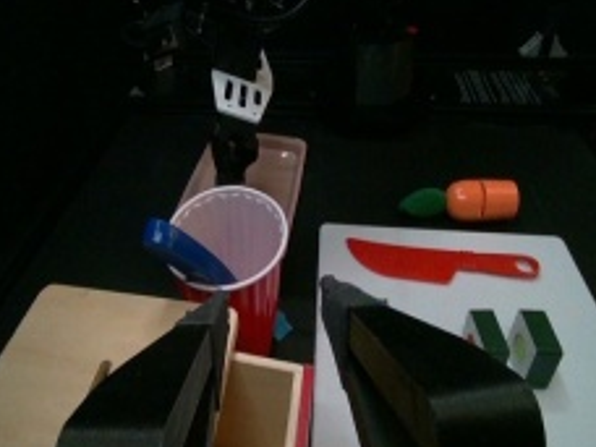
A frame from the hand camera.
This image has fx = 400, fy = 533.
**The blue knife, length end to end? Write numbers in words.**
Six centimetres

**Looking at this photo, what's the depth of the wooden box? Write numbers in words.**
Twenty-one centimetres

